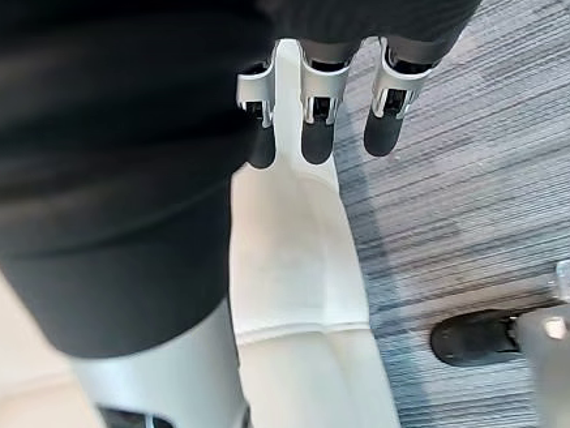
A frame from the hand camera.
### Estimate the real-world distance between the spot at pixel (x=205, y=294) and the spot at pixel (x=269, y=260). Report lengths in meters. Leave out the unit.
0.314

### Estimate the true distance between the spot at pixel (x=181, y=346) and the spot at pixel (x=286, y=423). Report lengths in meters. Leave out the unit.
0.307

### What is the distance between the camera and the spot at pixel (x=270, y=43)? Report lengths in meters. Leave out the unit.
0.060

